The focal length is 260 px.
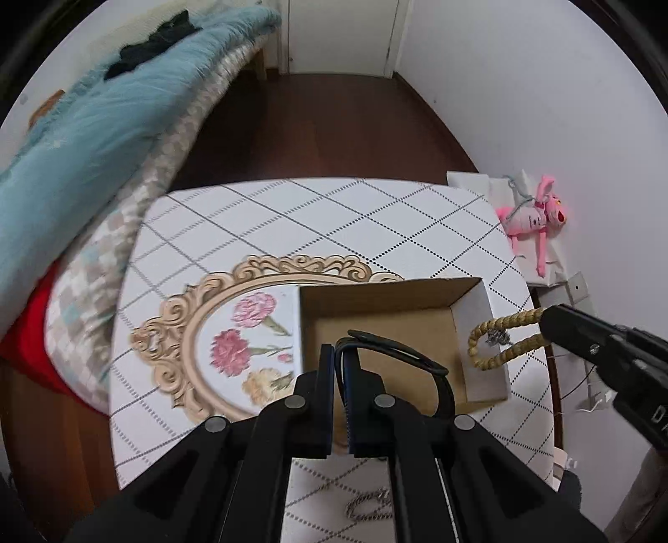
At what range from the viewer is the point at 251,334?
244 millimetres

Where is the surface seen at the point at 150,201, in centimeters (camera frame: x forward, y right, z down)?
(33.5, -31.6, -13.9)

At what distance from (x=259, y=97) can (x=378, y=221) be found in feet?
5.099

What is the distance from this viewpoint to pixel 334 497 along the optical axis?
7.11 inches

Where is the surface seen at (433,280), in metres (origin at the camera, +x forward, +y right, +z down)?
(0.216, 0.086, -0.003)

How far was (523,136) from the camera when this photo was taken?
632 mm

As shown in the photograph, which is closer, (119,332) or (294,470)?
(294,470)

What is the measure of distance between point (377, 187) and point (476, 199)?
0.175 meters

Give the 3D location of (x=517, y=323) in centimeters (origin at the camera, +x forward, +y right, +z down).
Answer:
(13.5, 11.8, 2.6)

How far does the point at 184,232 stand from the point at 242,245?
90 millimetres

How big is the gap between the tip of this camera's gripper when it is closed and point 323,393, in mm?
44

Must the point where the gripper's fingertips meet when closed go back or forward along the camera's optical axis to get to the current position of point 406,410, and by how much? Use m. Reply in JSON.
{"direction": "back", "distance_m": 0.059}

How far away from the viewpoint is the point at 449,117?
1082 mm

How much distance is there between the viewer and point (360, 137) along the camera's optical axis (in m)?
1.109

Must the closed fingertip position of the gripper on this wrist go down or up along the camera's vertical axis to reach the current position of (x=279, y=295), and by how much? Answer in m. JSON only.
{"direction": "up", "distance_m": 0.023}

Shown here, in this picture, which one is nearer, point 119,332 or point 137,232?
point 119,332

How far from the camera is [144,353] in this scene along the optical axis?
0.219m

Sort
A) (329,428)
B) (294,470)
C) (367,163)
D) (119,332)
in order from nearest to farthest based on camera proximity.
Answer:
(329,428)
(294,470)
(119,332)
(367,163)

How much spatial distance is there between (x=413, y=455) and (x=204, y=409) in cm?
22.8

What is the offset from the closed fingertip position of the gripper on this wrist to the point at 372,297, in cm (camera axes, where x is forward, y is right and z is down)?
(10.2, 3.3, -2.2)

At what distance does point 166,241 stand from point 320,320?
0.230 m

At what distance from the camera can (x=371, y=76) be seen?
1583 millimetres

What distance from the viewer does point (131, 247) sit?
299 millimetres

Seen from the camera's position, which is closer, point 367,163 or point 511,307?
point 511,307

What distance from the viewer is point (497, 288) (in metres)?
0.292

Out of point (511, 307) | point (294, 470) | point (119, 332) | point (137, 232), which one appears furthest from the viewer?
point (137, 232)

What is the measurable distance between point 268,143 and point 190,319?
1059mm
